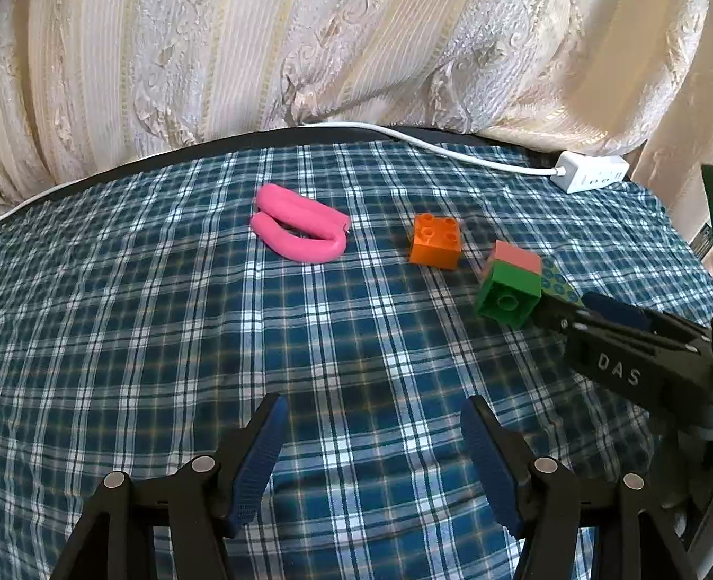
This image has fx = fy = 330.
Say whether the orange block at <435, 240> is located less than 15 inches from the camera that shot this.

yes

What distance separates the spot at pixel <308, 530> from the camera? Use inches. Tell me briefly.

Maybe 4.3 inches.

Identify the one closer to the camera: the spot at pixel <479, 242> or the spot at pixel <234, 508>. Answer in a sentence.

The spot at pixel <234, 508> is closer to the camera.

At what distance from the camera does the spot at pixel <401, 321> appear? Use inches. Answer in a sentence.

It's roughly 7.2 inches from the lens.

